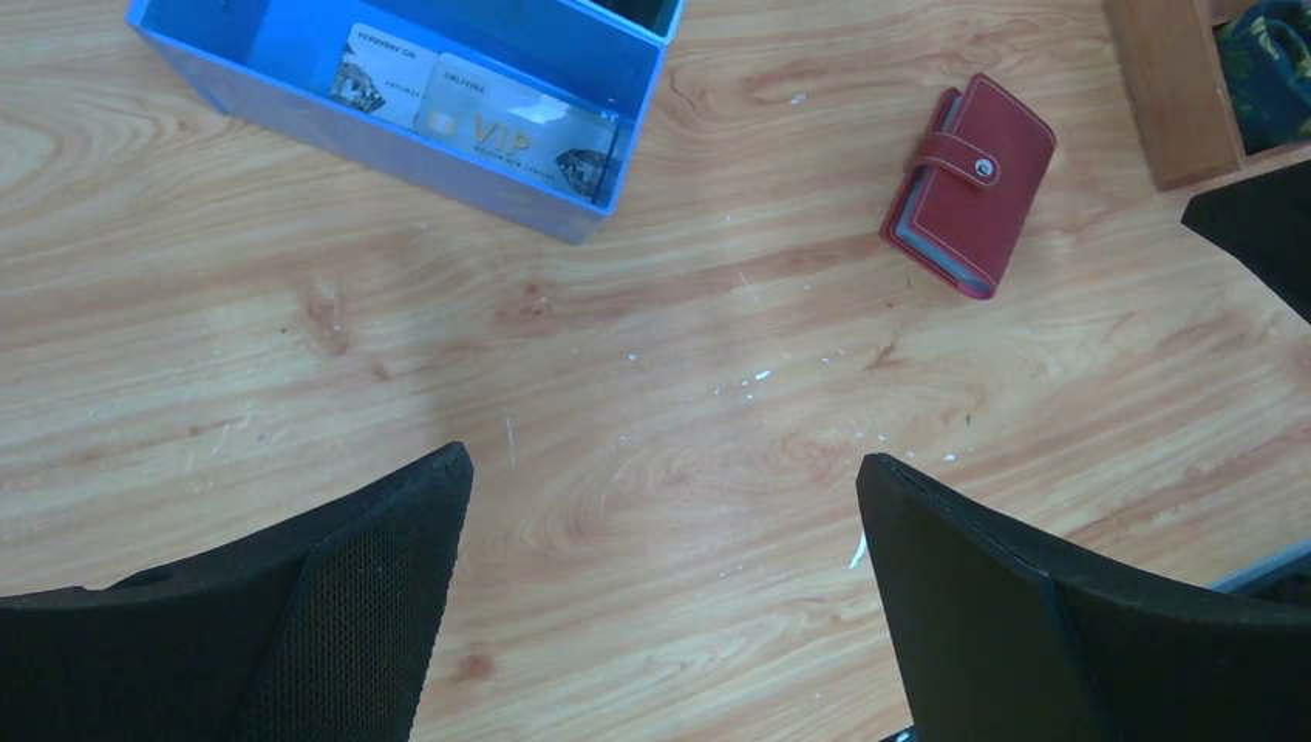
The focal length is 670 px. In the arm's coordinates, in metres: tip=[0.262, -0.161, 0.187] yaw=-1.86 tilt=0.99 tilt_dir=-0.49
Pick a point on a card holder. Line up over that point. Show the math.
Card holder: pixel (985, 150)
Spot straight below the gripper: (562, 446)
Gap right in the picture ≈ 0.223 m
Gap up in the picture ≈ 0.165 m
Picture right, in the arm's axes = (cos(yaw), sin(yaw)) = (cos(-1.86), sin(-1.86)) = (-0.285, -0.958)
Picture up, in the arm's axes = (-sin(yaw), cos(yaw)) = (0.958, -0.285)
Move = gap right × picture right + gap up × picture up = 0.223 × (-0.285, -0.958) + 0.165 × (0.958, -0.285) = (0.095, -0.261) m
New position = tip + move = (0.262, -0.161) + (0.095, -0.261) = (0.357, -0.422) m
Length of the move = √(0.095² + (-0.261)²) = 0.278 m
Lined up to begin with (within 0.02 m)? 0.278 ≥ 0.02, so no
